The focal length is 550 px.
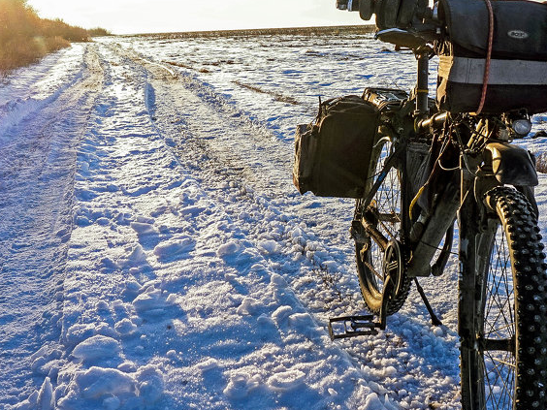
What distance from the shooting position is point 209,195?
628 cm

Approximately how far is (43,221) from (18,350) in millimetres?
2349

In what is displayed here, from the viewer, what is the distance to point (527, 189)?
1.98 m

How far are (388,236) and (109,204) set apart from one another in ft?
11.7

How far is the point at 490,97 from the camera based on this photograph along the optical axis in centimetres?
205

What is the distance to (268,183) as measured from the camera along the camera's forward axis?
6.64 meters

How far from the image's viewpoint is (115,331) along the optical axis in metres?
3.62

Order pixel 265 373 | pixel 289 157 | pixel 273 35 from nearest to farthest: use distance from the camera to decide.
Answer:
pixel 265 373 → pixel 289 157 → pixel 273 35

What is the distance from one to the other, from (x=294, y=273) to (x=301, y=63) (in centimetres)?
2249

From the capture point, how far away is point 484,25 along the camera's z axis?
1992mm

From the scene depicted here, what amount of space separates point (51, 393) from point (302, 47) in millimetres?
37390

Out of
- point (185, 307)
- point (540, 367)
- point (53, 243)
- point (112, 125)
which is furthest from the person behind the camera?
point (112, 125)

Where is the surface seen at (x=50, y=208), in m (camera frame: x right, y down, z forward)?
(-2.15, 0.03, 6.01)

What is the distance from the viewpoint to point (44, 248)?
16.4ft

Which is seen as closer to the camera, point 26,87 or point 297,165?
point 297,165

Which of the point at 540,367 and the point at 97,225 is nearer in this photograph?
the point at 540,367

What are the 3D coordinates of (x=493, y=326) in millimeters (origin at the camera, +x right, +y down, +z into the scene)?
(1087, 604, 2614)

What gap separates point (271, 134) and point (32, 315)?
19.7 ft

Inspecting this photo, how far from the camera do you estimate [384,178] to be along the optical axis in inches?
138

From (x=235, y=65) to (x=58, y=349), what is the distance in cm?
2371

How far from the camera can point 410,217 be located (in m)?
2.98

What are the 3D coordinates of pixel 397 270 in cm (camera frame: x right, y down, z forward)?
(69, 37, 300)

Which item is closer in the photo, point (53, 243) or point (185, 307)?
point (185, 307)
